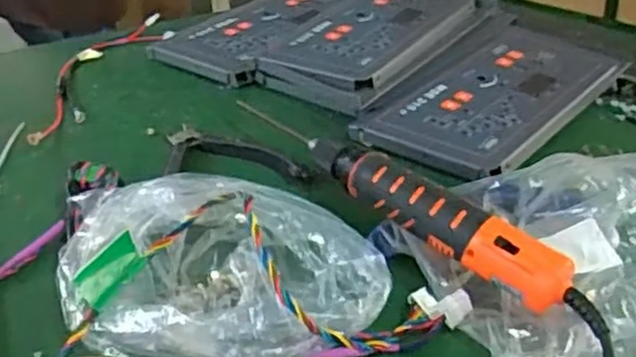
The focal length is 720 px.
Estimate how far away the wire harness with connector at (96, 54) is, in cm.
82.3
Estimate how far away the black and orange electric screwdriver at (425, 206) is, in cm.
55.1
